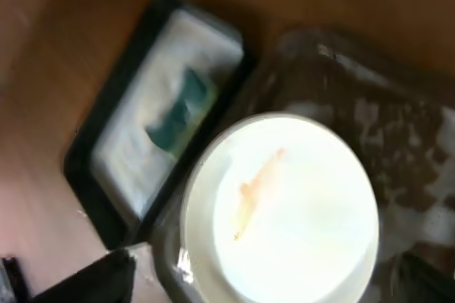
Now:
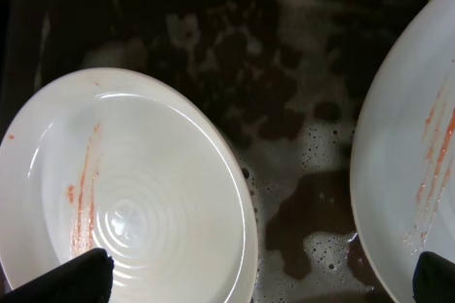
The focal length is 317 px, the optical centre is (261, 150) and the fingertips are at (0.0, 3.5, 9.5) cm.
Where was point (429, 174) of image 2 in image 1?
out of view
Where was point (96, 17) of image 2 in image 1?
[308, 83]
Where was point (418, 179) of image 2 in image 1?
out of view
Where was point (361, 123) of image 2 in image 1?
out of view
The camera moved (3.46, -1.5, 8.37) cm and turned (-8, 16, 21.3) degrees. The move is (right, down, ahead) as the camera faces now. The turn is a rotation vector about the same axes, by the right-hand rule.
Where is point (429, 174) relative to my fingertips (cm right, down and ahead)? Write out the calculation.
In image 1: out of view, so can't triangulate
Depth by eye ≈ 14.3 cm
Right of the camera = (x - centre x) · depth / focal length = (429 - 261) · 14.3 / 317 = 7.6 cm
Down from the camera = (y - centre y) · depth / focal length = (174 - 150) · 14.3 / 317 = 1.1 cm
Offset = (right, down, depth) - fingertips = (7.6, 1.1, 14.3) - (0.0, 3.5, 9.5) = (7.6, -2.4, 4.8) cm
Would the fingertips close on that exact spot? no
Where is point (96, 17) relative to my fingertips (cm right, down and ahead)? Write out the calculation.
In image 1: (308, 83)
Lens distortion: small
Without the rotation = (308, 83) rotated by (8, -16, -21.3) degrees = (183, 38)
Disparity in x = 183 - 96 = 87 px
Pixels from centre = 183 - 261 = -78 px
Depth = (focal length · move right - pixels from centre · move ahead) / disparity = (317 · 3.46 - (-78) · 8.37) / 87 = (1096.82 - (-652.86)) / 87 = 1749.68 / 87 = 20.1 cm
Right of the camera ≈ -10.5 cm
Down from the camera ≈ -8.6 cm
Offset = (right, down, depth) - fingertips = (-10.5, -8.6, 20.1) - (0.0, 3.5, 9.5) = (-10.5, -12.1, 10.6) cm
Would the fingertips close on that exact spot? no
